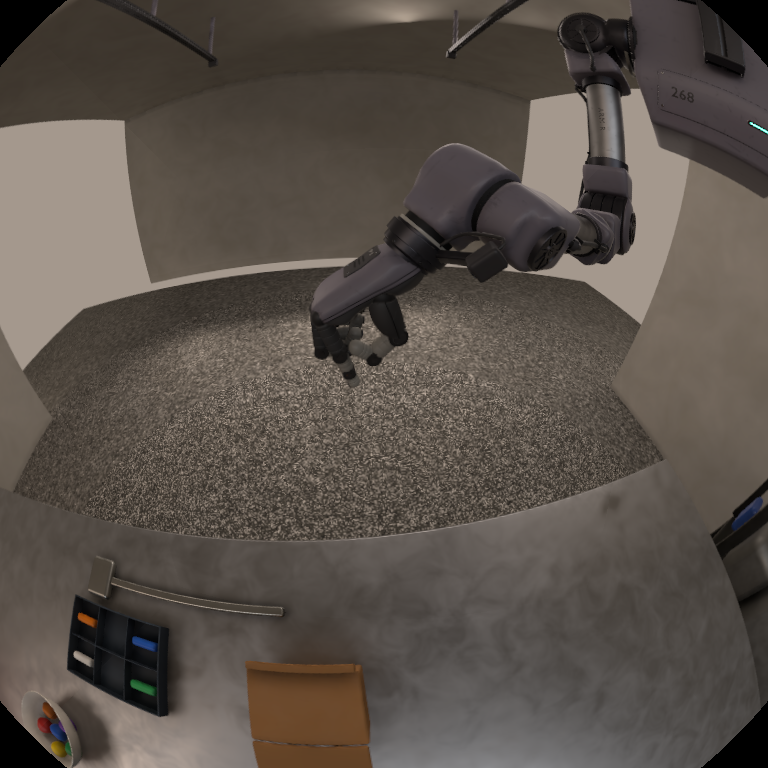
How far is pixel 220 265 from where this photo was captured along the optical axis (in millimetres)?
3870

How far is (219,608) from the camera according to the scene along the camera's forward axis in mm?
311

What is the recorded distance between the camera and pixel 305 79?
7.621ft

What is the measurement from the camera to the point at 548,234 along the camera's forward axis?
17.1cm

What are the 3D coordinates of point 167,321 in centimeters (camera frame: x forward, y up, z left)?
(268.6, 69.5, 240.7)

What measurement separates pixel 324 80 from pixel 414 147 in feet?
5.163

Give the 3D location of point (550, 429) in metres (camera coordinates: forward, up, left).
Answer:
(1.714, -0.293, -1.071)

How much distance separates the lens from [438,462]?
1.530m

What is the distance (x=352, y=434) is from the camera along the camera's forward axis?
1660 millimetres

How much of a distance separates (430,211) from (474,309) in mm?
2953

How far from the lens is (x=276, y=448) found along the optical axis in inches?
61.17

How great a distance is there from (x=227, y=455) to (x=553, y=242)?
5.641 feet

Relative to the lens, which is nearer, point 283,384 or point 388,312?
point 388,312

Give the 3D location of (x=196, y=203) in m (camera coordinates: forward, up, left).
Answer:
(3.167, 2.587, 2.687)

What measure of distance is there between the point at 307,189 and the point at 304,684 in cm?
446.7

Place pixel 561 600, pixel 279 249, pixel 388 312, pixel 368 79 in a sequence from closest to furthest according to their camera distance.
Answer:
1. pixel 388 312
2. pixel 561 600
3. pixel 368 79
4. pixel 279 249

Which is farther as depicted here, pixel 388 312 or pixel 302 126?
pixel 302 126

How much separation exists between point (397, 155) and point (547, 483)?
4.116 meters

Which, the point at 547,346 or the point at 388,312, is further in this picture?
the point at 547,346

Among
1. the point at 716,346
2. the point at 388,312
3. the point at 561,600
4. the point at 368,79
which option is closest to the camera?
the point at 388,312

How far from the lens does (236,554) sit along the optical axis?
0.396 meters

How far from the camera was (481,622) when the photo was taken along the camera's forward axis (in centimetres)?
33.0

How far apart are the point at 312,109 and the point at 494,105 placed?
251.5 centimetres
